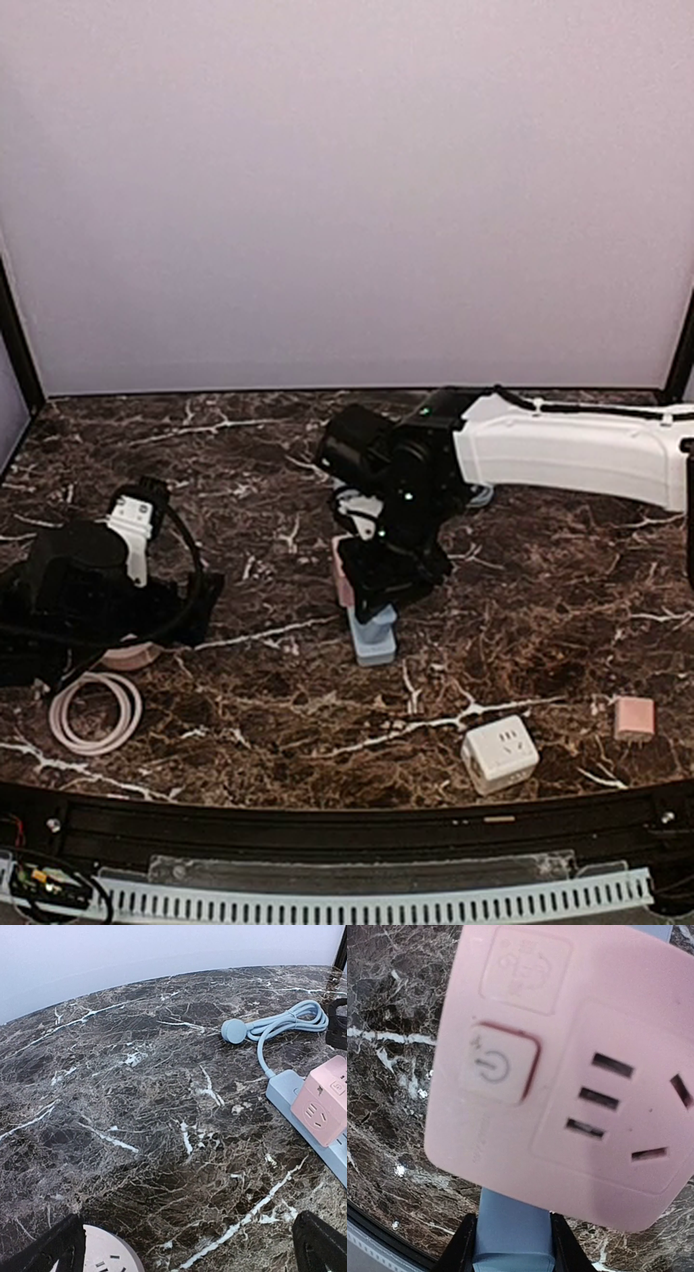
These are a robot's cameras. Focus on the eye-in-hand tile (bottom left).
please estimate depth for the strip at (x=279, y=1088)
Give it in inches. 10.7 in
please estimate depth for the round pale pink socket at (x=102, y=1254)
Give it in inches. 6.5 in
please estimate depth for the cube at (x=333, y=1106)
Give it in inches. 7.7 in
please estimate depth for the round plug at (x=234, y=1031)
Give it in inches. 13.6 in
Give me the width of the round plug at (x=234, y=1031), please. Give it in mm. 38 mm
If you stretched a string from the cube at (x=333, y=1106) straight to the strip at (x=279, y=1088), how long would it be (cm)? 8.3 cm
